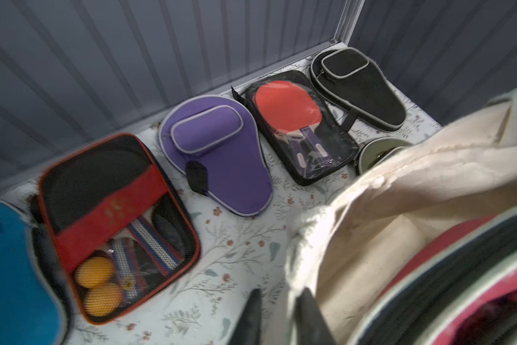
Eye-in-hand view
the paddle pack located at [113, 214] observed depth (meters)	0.323
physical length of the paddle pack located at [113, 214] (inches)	10.5
